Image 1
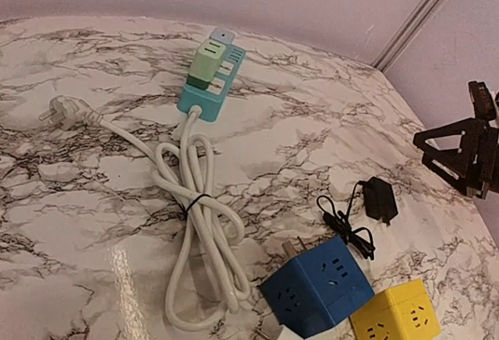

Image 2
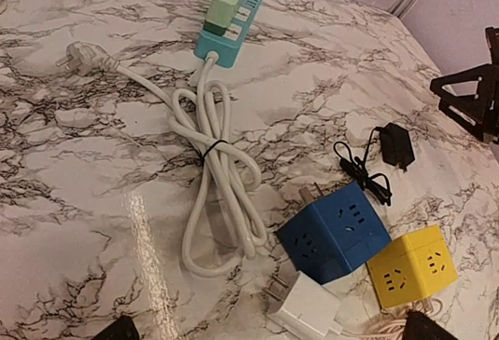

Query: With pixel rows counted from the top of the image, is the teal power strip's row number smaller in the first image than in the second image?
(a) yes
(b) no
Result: b
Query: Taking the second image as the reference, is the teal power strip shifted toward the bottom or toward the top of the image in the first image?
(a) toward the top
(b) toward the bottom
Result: b
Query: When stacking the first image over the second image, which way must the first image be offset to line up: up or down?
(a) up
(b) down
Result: a
